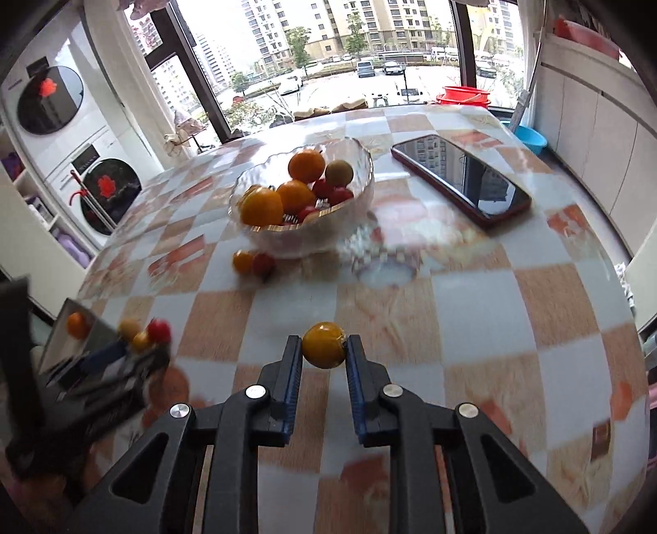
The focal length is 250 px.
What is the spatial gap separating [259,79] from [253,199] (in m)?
3.028

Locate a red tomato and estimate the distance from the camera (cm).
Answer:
[264,263], 19.1 cm

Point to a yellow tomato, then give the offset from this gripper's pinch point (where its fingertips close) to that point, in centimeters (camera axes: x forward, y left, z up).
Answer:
(323, 345), offset (-1.9, 0.0, 0.7)

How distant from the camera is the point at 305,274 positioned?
19.1 centimetres

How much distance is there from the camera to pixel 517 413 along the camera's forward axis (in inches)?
3.68

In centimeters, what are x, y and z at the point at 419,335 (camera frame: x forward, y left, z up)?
(14.0, -5.8, -3.2)

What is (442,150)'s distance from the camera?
233 mm

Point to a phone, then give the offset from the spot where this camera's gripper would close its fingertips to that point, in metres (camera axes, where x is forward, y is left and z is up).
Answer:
(460, 179), offset (0.070, -0.130, 0.132)

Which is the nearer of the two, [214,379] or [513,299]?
[513,299]

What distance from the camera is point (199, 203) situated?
0.322m

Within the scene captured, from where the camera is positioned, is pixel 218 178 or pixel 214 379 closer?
pixel 214 379

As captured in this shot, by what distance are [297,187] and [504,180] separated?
0.198 m

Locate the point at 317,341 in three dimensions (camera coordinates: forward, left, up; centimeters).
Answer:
(11.2, 0.2, -2.7)

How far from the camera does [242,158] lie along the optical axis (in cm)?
37.8

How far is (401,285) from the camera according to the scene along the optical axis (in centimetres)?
16.3

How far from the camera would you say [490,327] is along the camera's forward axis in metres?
0.128

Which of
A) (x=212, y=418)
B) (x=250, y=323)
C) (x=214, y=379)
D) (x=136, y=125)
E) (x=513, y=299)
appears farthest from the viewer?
(x=136, y=125)

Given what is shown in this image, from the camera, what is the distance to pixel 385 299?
16.1cm

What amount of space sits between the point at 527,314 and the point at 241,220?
21.5cm

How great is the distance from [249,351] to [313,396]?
0.056 meters
